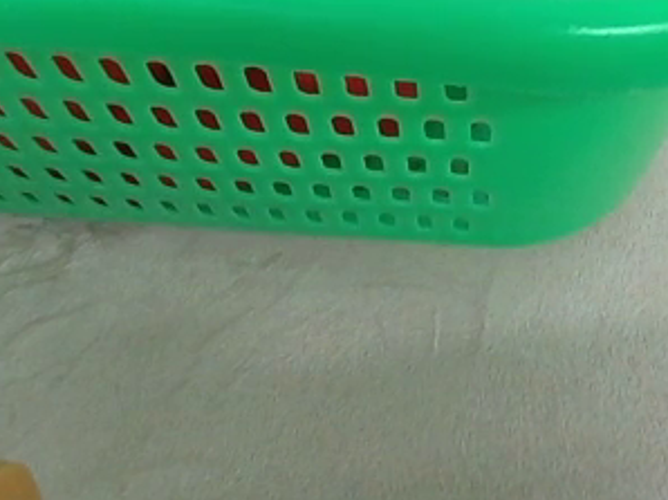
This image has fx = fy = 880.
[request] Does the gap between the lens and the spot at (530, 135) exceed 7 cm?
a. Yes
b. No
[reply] a.
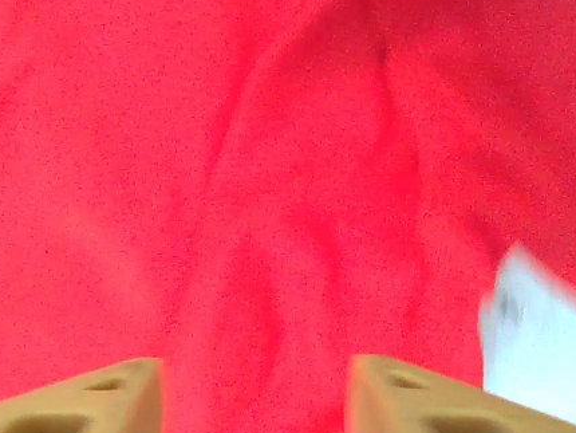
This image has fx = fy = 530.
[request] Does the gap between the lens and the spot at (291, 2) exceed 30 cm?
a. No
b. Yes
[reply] a.
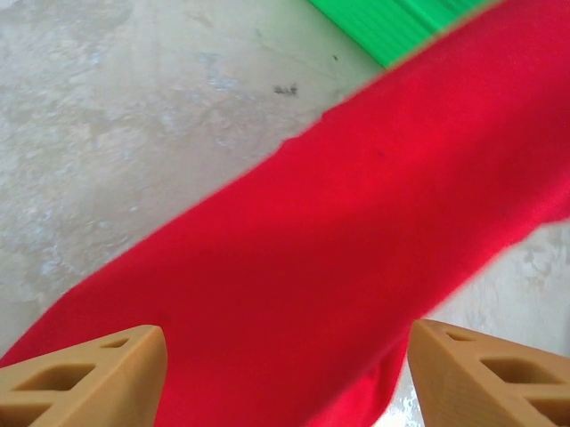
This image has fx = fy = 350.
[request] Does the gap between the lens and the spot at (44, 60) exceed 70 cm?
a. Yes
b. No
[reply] b.
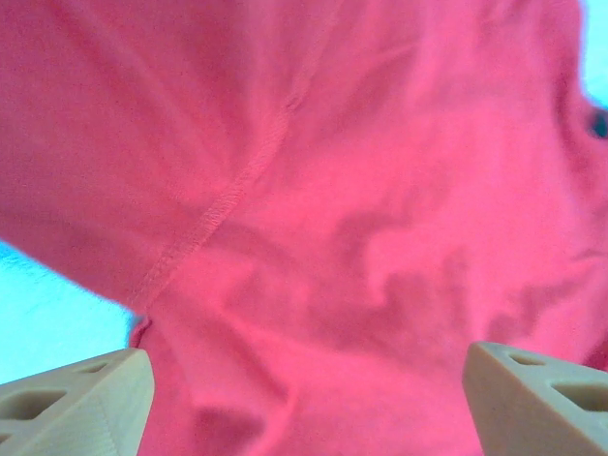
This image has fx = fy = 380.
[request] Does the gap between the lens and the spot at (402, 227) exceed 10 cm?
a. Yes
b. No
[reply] a.
